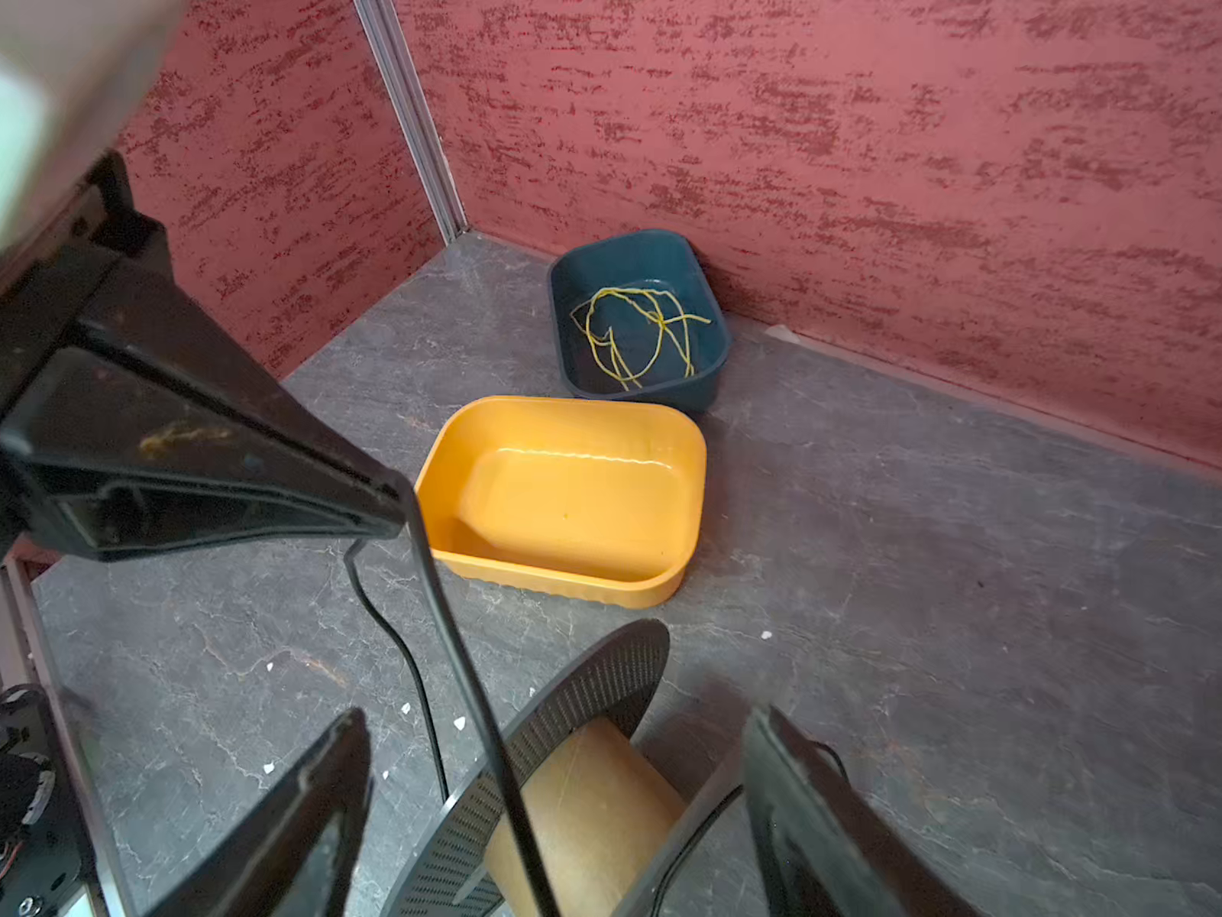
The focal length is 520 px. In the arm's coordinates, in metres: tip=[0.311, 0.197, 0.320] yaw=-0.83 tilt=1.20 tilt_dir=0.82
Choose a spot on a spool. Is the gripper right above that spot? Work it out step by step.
Spool: pixel (585, 800)
Going straight down, the gripper lands at: (626, 849)
Error right in the picture ~ -0.016 m
Error up in the picture ~ 0.016 m
Picture right, in the arm's axes = (cos(yaw), sin(yaw)) = (cos(-0.83), sin(-0.83)) = (0.675, -0.738)
Picture up, in the arm's axes = (-sin(yaw), cos(yaw)) = (0.738, 0.675)
Move = error right * picture right + error up * picture up = -0.016 * (0.675, -0.738) + 0.016 * (0.738, 0.675) = (0.001, 0.023) m
New position = tip + move = (0.311, 0.197) + (0.001, 0.023) = (0.312, 0.220) m
Length of the move = sqrt(0.001**2 + 0.023**2) = 0.023 m
Lined up (within 0.02 m)? 0.023 >= 0.02, so no
